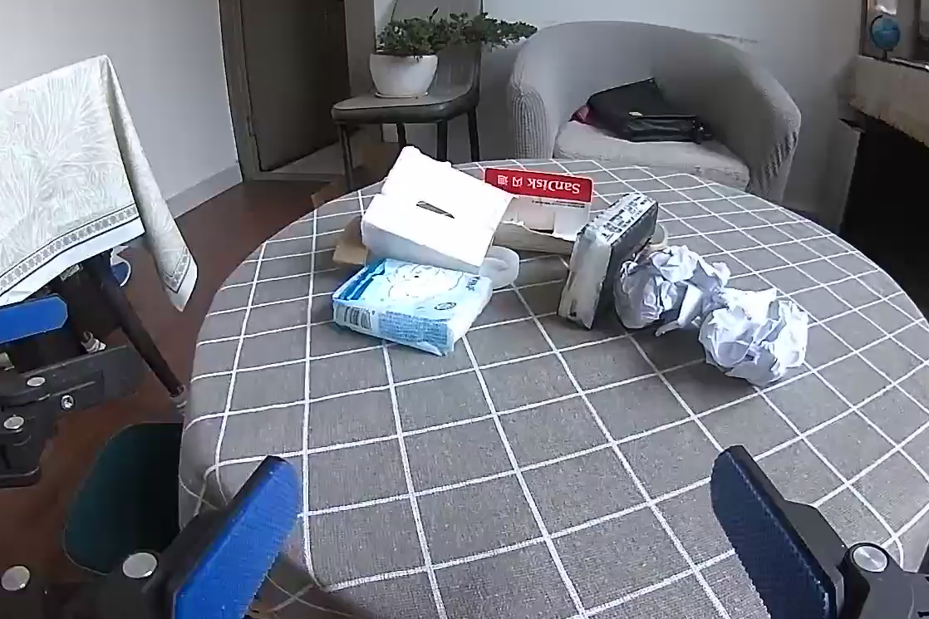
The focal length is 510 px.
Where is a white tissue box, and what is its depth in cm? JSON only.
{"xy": [438, 217], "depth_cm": 29.6}
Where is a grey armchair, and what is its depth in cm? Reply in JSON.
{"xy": [715, 81], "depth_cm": 127.4}
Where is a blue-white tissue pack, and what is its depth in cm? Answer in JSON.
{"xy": [424, 307], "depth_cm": 25.2}
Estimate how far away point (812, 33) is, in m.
1.292
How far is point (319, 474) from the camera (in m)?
0.184
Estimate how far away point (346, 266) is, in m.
0.333
